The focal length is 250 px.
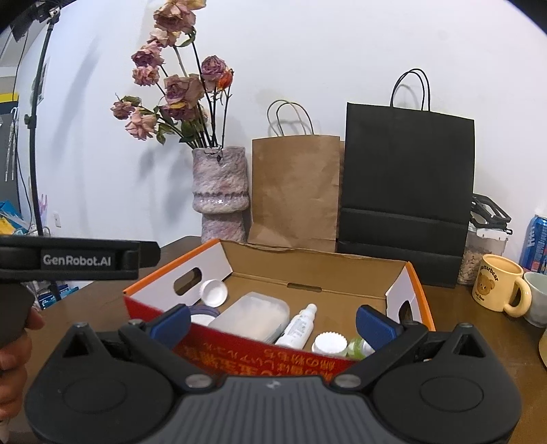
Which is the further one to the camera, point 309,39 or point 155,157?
point 155,157

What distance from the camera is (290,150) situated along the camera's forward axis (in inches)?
20.34

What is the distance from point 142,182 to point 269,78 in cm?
54.0

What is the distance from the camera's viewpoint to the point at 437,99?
407 millimetres

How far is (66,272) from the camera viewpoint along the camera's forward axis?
0.087 meters

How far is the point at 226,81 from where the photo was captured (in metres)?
0.344

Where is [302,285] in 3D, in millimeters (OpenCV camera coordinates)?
(48, 67, 432)

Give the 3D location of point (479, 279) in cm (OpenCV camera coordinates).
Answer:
(37.5, 6.0, 35.1)

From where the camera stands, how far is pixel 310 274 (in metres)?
0.419

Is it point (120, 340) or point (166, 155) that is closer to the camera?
point (120, 340)

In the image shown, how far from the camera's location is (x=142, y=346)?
0.224 ft

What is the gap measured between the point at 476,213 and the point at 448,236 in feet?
0.272

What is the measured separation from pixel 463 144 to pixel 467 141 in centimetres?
1.1

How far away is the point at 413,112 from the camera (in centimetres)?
36.1

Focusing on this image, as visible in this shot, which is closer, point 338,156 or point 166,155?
point 338,156

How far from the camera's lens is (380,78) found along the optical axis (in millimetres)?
438

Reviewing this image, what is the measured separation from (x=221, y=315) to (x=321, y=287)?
0.193m

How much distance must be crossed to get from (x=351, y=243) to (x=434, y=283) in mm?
191

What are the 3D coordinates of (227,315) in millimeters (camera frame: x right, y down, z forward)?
(-55, 81, 290)

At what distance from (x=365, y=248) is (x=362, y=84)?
14.39 inches

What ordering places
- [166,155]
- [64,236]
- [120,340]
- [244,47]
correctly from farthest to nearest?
1. [64,236]
2. [166,155]
3. [244,47]
4. [120,340]

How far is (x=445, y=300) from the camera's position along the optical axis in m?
0.372

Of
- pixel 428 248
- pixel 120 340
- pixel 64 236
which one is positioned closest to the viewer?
pixel 120 340
